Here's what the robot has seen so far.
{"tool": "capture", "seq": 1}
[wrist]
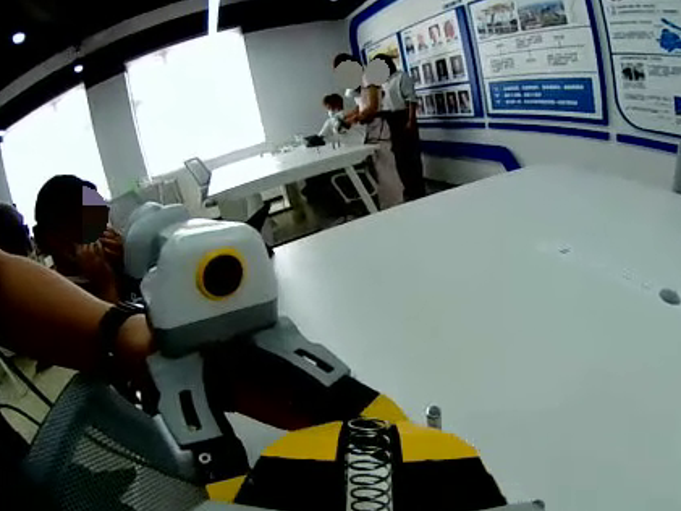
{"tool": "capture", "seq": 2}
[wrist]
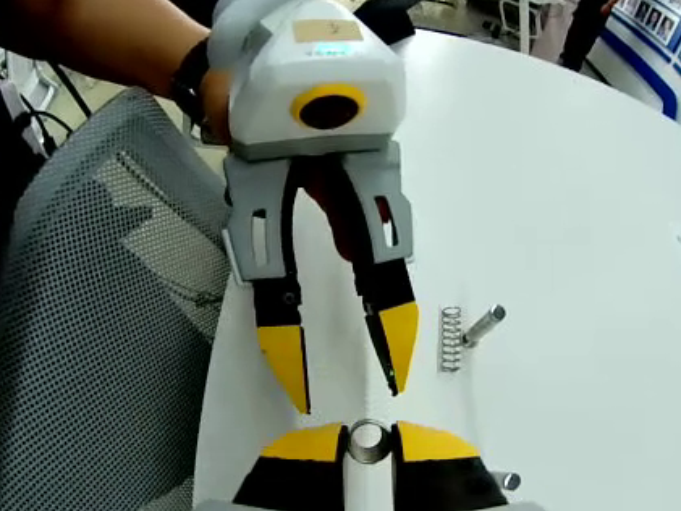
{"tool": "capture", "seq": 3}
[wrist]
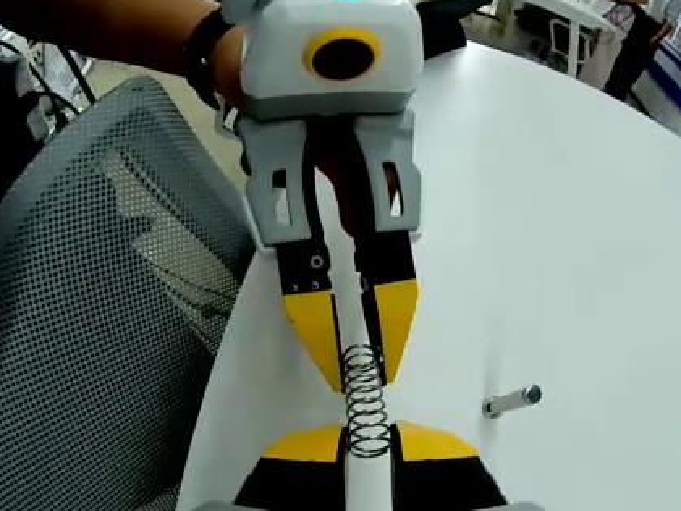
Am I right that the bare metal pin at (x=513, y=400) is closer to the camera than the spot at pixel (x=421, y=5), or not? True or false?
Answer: True.
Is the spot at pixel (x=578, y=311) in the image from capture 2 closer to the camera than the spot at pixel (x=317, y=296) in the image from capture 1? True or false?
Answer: True.
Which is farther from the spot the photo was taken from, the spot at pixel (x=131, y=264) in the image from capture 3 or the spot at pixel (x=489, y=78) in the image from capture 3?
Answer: The spot at pixel (x=489, y=78) in the image from capture 3.
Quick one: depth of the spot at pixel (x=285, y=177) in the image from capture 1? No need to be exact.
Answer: Around 211 cm.
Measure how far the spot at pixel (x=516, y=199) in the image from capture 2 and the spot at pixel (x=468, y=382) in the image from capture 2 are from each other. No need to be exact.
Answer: Around 21 cm.
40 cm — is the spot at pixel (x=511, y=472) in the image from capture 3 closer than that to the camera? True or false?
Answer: True.
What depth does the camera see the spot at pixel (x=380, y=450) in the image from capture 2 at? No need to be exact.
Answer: Around 11 cm.
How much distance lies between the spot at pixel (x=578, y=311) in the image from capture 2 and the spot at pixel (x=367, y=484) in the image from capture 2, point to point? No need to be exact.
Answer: Around 24 cm.
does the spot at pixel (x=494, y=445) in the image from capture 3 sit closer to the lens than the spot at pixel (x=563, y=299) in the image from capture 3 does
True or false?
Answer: True.
